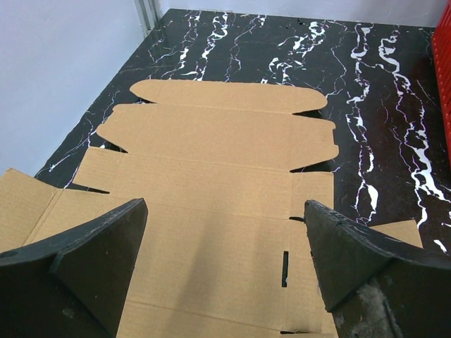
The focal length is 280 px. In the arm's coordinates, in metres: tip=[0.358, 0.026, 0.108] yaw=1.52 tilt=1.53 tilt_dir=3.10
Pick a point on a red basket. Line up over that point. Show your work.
Red basket: at (439, 41)
Going straight down, the gripper lands at: (230, 267)
Gap right in the image ≈ 0.271 m
Gap up in the image ≈ 0.275 m
Image right, in the arm's axes = (cos(yaw), sin(yaw)) = (cos(1.52), sin(1.52)) = (0.051, 0.999)
Image up, in the arm's axes = (-sin(yaw), cos(yaw)) = (-0.999, 0.051)
Move = gap right × image right + gap up × image up = 0.271 × (0.051, 0.999) + 0.275 × (-0.999, 0.051) = (-0.261, 0.285) m
New position = tip + move = (0.358, 0.026) + (-0.261, 0.285) = (0.097, 0.311) m
Length of the move = √((-0.261)² + 0.285²) = 0.386 m
Already lined up (within 0.02 m)? 0.386 ≥ 0.02, so no
